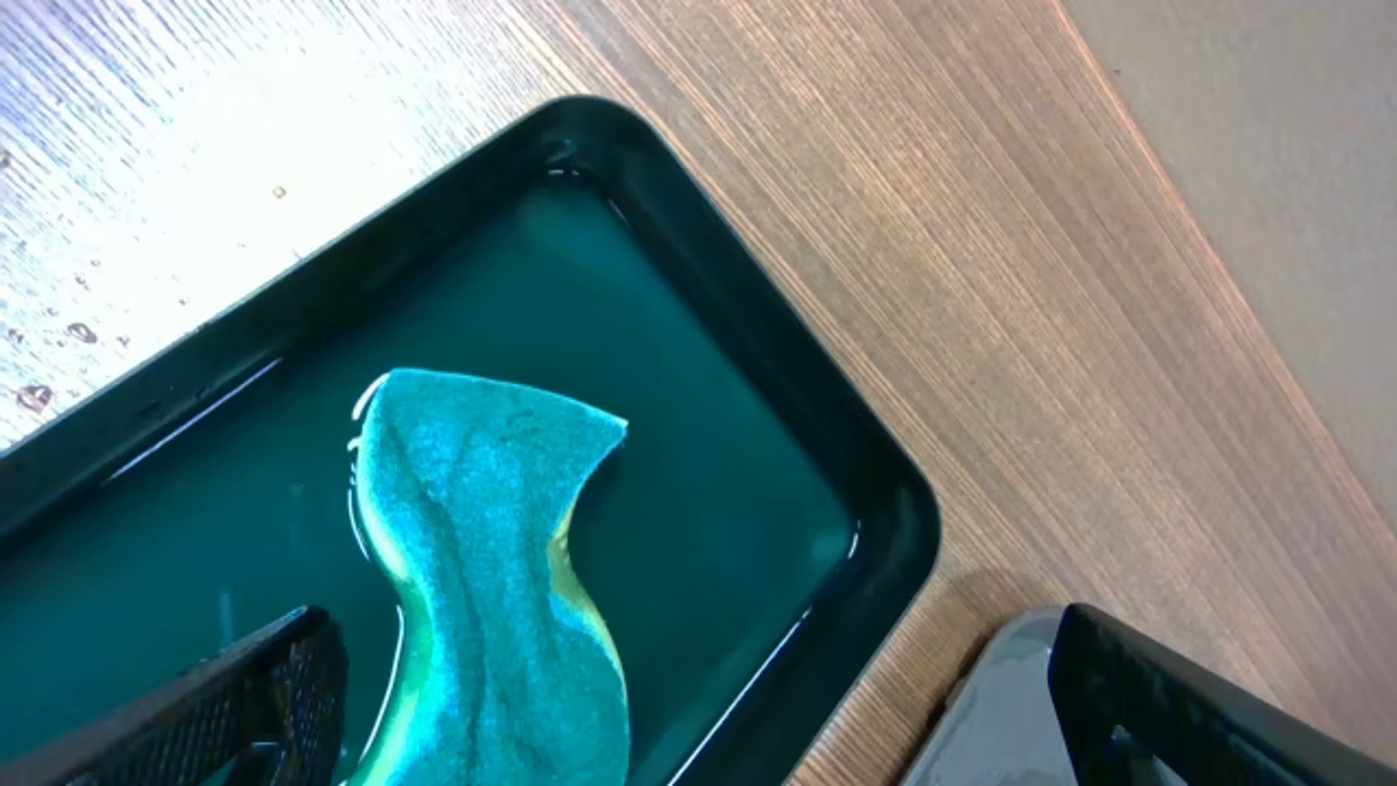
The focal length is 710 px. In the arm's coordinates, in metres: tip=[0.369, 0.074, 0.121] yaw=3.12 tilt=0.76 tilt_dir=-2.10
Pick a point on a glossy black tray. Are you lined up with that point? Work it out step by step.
Glossy black tray: pixel (555, 274)
Where the gripper would land if it went straight down: (538, 588)
Error right in the image ≈ 0.007 m
Error up in the image ≈ 0.097 m
Image right, in the arm's axes = (cos(yaw), sin(yaw)) = (cos(3.12), sin(3.12)) = (-1.000, 0.022)
Image up, in the arm's axes = (-sin(yaw), cos(yaw)) = (-0.022, -1.000)
Move = error right × image right + error up × image up = 0.007 × (-1.000, 0.022) + 0.097 × (-0.022, -1.000) = (-0.009, -0.097) m
Target = tip + move = (0.369, 0.074) + (-0.009, -0.097) = (0.360, -0.023) m
Length of the move = √((-0.009)² + (-0.097)²) = 0.097 m
Lined up (within 0.02 m)? 0.097 ≥ 0.02, so no
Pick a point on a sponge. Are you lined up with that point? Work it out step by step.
Sponge: pixel (483, 450)
Where the gripper would land if it went straight down: (538, 588)
Error right in the image ≈ -0.017 m
Error up in the image ≈ 0.035 m
Image right, in the arm's axes = (cos(yaw), sin(yaw)) = (cos(3.12), sin(3.12)) = (-1.000, 0.022)
Image up, in the arm's axes = (-sin(yaw), cos(yaw)) = (-0.022, -1.000)
Move = error right × image right + error up × image up = -0.017 × (-1.000, 0.022) + 0.035 × (-0.022, -1.000) = (0.016, -0.035) m
Target = tip + move = (0.369, 0.074) + (0.016, -0.035) = (0.385, 0.039) m
Length of the move = √(0.016² + (-0.035)²) = 0.038 m
Lined up (within 0.02 m)? 0.038 ≥ 0.02, so no
